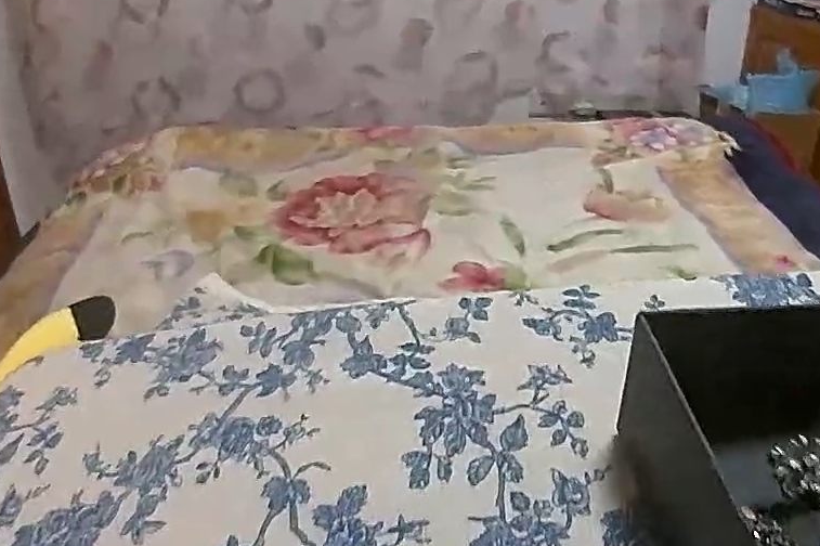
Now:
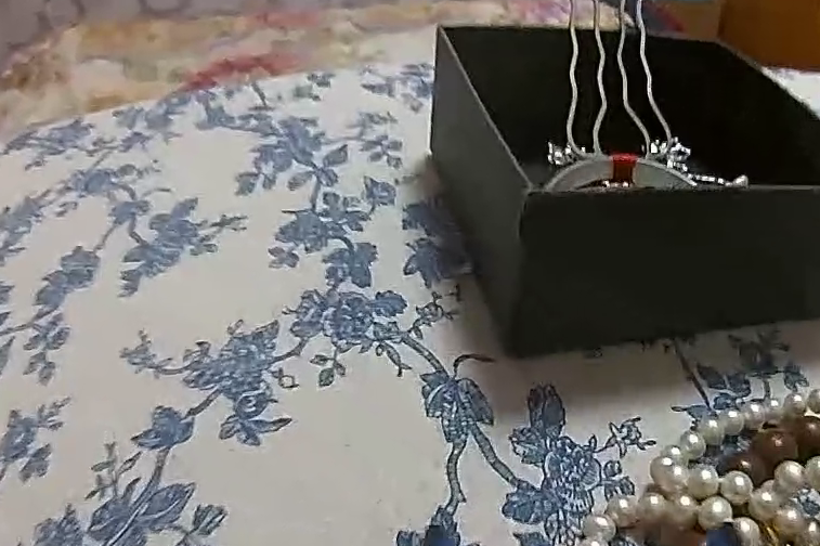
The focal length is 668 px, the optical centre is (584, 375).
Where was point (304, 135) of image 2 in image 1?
[473, 398]
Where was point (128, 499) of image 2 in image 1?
out of view
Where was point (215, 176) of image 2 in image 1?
[379, 452]
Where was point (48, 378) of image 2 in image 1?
out of view
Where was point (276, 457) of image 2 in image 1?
out of view
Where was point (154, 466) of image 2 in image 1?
out of view
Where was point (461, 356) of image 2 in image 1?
out of view
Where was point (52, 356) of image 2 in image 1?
out of view
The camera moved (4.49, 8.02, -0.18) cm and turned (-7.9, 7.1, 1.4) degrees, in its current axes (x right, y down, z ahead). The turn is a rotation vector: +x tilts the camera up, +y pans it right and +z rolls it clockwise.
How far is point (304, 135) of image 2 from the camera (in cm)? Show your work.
In image 1: (473, 398)
Lens distortion: too large to triangulate
Depth by eye ≈ 26.5 cm
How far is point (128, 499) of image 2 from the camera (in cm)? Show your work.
In image 1: out of view, so can't triangulate
Depth by eye ≈ 13.7 cm
